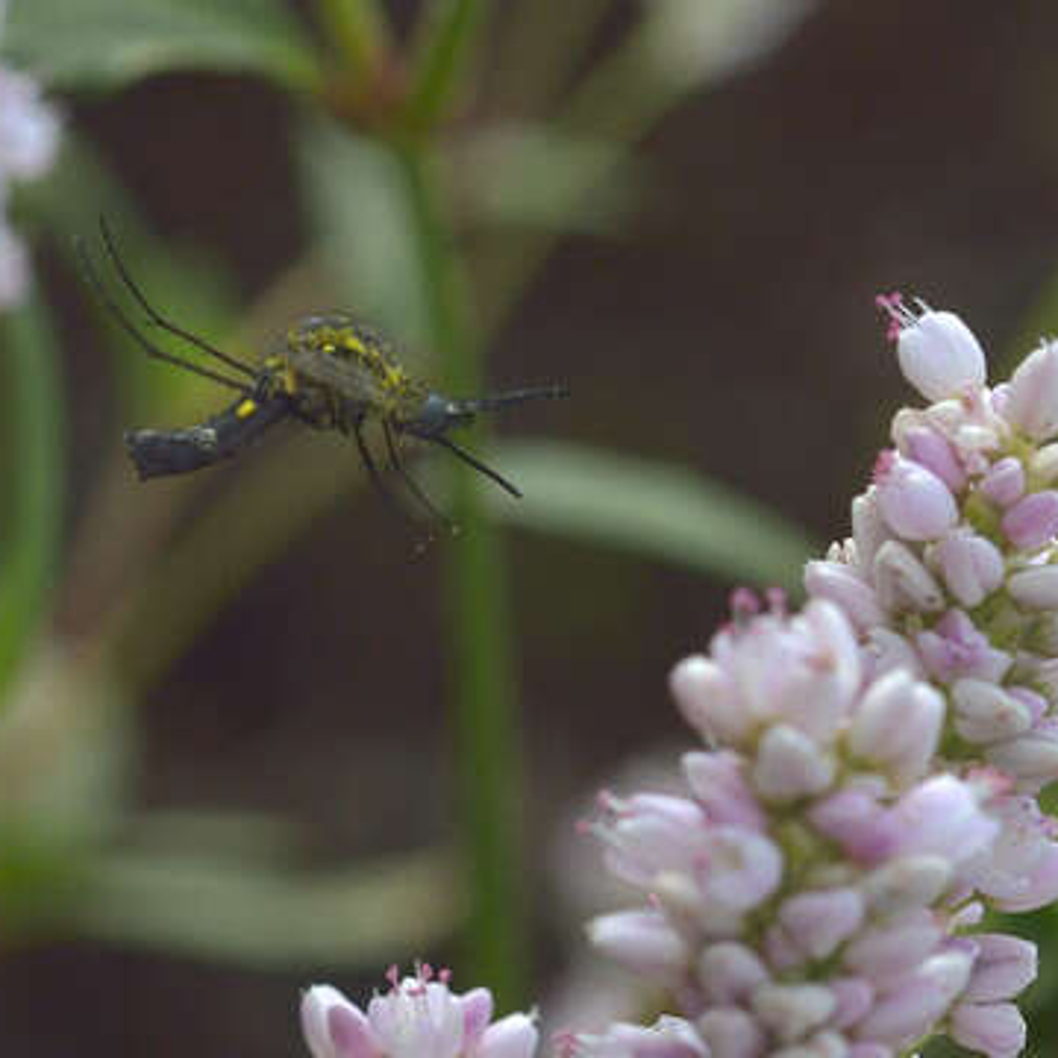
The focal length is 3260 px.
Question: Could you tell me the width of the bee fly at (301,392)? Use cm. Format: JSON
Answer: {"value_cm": 0.3}

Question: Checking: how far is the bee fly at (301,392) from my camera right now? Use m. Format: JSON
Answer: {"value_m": 0.105}

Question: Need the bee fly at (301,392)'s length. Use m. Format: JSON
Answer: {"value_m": 0.015}

